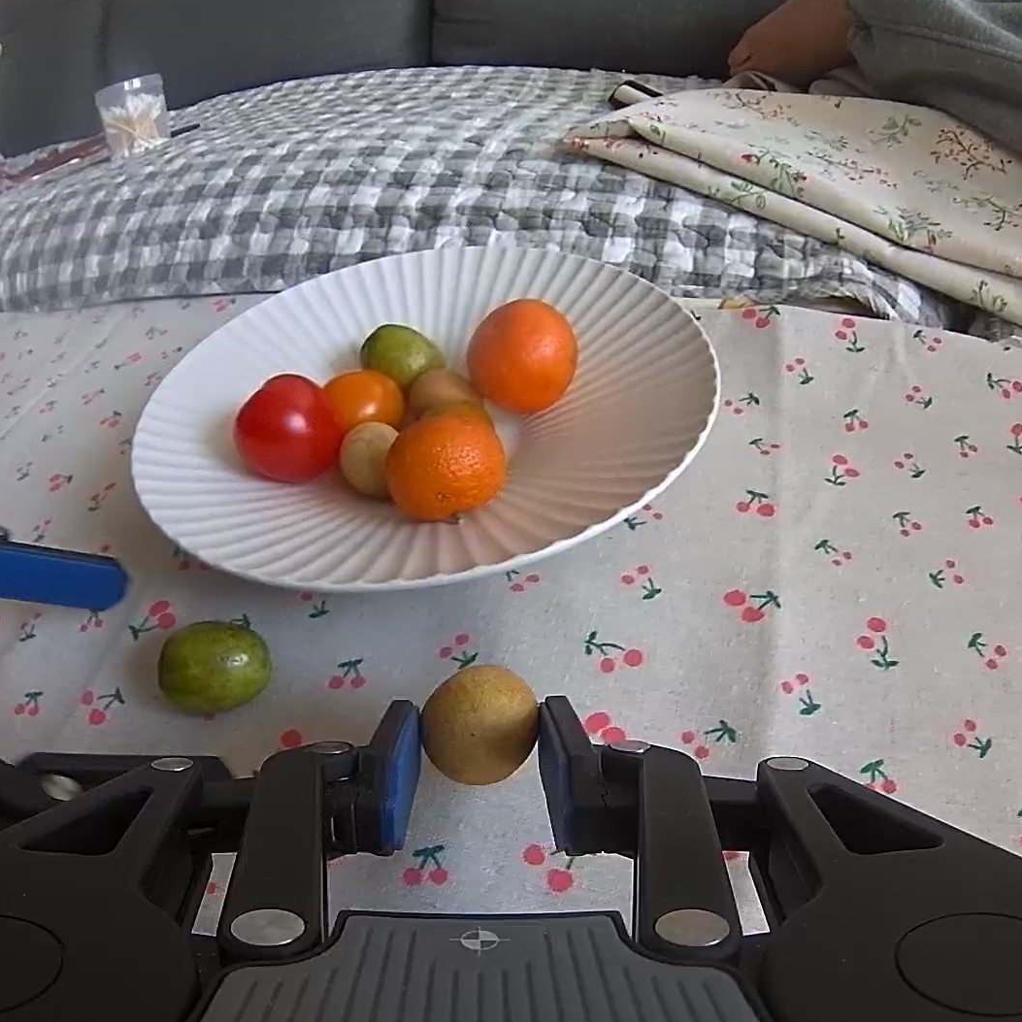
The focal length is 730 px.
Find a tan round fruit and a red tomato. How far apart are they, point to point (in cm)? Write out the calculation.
Tan round fruit: at (482, 713), depth ~ 13.2 cm
Red tomato: at (288, 434), depth ~ 24.0 cm
Difference in the image plane ~ 9.6 cm
Depth difference = 24.0 - 13.2 = 10.8 cm
Distance = sqrt(difference in the image plane**2 + depth difference**2) = sqrt(9.6**2 + 10.8**2) = 14.4 cm
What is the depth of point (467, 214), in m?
0.374
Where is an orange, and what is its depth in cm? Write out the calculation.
Location: (520, 359)
Edge pixels: (497, 404), (549, 304)
Size in the image = sqrt((549 - 497)**2 + (404 - 304)**2) = 113 px
True size ~ 4.3 cm
Distance from the camera = focal length * true size / size in the image = 730 * 4.3 / 113 = 27.8 cm
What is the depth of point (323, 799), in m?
0.084
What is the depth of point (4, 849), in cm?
6.0
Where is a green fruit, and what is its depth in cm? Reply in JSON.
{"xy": [214, 666], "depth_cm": 19.7}
